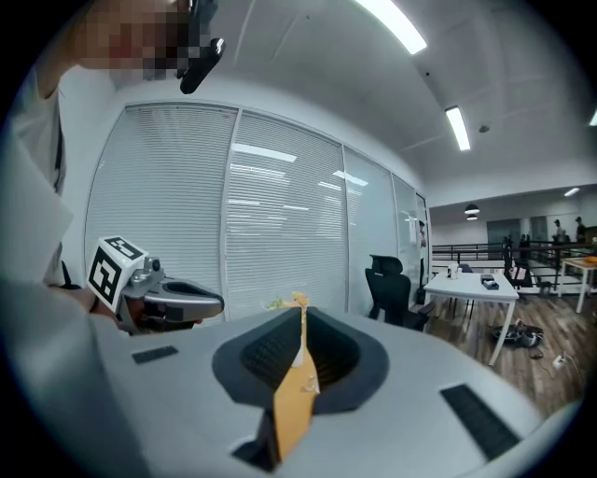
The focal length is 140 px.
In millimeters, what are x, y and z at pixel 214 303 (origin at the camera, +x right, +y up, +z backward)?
(-120, -90, -164)

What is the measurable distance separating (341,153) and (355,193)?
47.5cm

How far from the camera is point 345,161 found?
141.0 centimetres

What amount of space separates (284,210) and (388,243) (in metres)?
1.538

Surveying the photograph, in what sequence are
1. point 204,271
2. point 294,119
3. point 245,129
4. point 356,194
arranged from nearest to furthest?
point 204,271
point 245,129
point 294,119
point 356,194

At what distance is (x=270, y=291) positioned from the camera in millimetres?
976

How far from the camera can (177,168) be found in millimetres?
706

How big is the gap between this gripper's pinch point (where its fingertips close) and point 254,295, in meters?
0.943

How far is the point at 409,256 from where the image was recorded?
2129 millimetres

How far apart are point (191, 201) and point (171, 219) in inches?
7.01

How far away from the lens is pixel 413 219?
2272mm

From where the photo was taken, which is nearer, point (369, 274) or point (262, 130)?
point (262, 130)

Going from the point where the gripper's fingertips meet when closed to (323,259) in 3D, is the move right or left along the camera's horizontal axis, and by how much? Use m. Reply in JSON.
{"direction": "right", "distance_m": 0.195}

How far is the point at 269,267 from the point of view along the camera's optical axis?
3.227ft

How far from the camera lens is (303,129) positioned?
3.841 feet

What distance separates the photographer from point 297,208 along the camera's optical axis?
110.9cm

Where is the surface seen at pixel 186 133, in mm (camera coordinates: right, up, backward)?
(-844, 760, -713)

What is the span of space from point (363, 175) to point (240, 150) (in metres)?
1.387

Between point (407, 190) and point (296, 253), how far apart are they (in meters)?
2.553

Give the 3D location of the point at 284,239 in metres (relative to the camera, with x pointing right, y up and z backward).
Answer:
(-0.125, -0.012, -1.049)

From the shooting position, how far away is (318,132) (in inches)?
48.62

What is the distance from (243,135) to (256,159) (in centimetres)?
23.4

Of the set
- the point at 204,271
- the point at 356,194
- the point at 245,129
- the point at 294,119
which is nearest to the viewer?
the point at 204,271

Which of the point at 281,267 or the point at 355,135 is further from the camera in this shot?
the point at 355,135

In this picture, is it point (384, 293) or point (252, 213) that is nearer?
point (252, 213)

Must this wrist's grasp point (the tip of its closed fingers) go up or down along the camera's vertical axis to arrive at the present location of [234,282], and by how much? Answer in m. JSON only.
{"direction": "down", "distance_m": 0.244}

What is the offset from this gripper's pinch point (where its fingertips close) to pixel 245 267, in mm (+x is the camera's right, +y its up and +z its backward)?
(-371, -147, -799)
